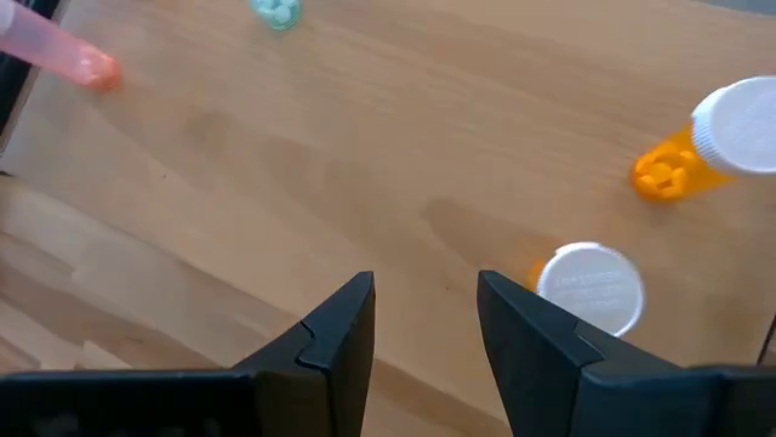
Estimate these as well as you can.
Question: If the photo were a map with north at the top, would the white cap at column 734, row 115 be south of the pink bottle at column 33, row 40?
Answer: yes

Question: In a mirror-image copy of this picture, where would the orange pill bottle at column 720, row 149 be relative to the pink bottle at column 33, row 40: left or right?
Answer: left

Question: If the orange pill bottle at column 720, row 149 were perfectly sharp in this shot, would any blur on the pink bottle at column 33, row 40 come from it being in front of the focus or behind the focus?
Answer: behind the focus

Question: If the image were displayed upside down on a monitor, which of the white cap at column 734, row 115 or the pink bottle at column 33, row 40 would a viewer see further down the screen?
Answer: the pink bottle

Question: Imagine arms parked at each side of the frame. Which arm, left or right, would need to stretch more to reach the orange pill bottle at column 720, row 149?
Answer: left

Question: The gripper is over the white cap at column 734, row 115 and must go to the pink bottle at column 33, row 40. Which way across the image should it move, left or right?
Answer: left

